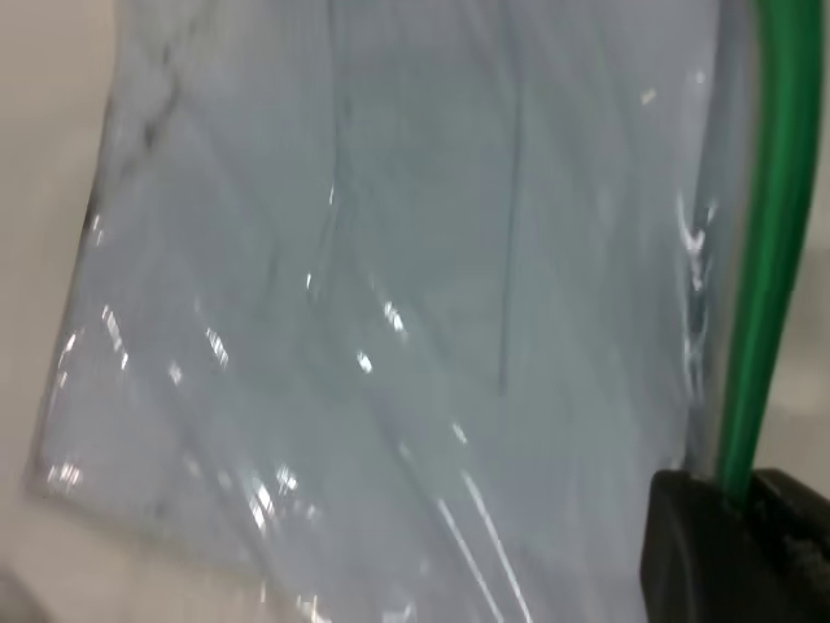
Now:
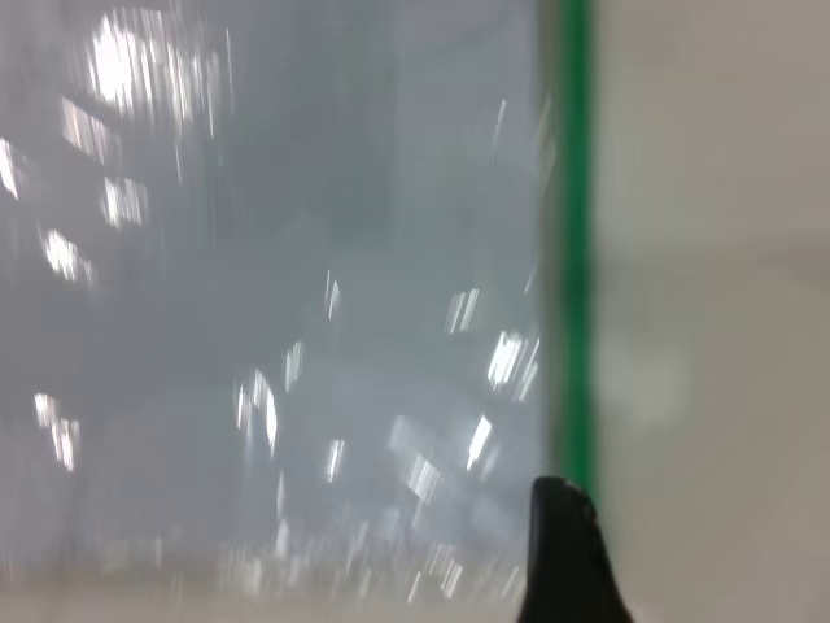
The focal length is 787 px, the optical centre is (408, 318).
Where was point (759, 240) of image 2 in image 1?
out of view
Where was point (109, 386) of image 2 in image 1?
[249, 279]
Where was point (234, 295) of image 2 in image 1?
[397, 188]
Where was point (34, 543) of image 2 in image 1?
[154, 441]
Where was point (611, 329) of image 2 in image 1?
out of view
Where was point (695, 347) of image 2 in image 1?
out of view
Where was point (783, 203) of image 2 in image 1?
out of view
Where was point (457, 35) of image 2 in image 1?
out of view
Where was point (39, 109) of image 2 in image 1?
out of view
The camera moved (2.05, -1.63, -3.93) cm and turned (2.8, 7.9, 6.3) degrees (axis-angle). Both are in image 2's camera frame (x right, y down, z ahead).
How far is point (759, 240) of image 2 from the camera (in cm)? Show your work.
Match in image 1: out of view, so can't triangulate
Depth by eye ≈ 23.9 cm
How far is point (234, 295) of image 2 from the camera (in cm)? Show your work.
Match in image 1: (397, 188)
Lens distortion: small
With the camera's turn undone = (397, 188) rotated by (-2.8, -7.9, -6.3) degrees = (276, 234)
Disparity in y = 234 - 295 = -61 px
Pixels from centre = 234 - 318 = -84 px
Depth = (focal length · move down - pixels from centre · move ahead) / disparity = (787 · (-1.63) - (-84) · (-3.93)) / (-61) = (-1282.81 - 330.12) / (-61) = -1612.93 / (-61) = 26.4 cm
